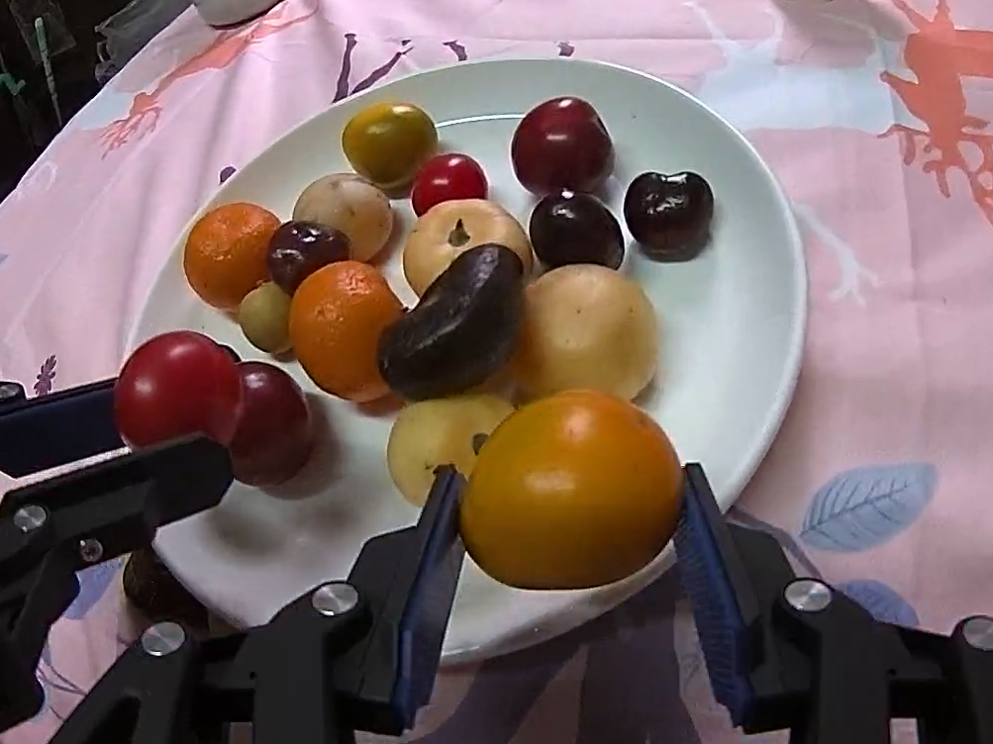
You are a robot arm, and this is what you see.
Suppose the red tomato at 177,385 is rotated so it points at the orange-yellow tomato at 573,488. Does it then point right or left in the camera's view?
[A] right [B] left
-> [A] right
Setting something down next to the red tomato at 177,385 but not between the orange-yellow tomato at 573,488 and the red tomato at 177,385, which side of the red tomato at 177,385 should it go, right or left?
[A] right [B] left
-> [B] left
With x growing to the right, is centre_x minus the plate at 733,310's x less than zero?
[A] no [B] yes
-> [B] yes
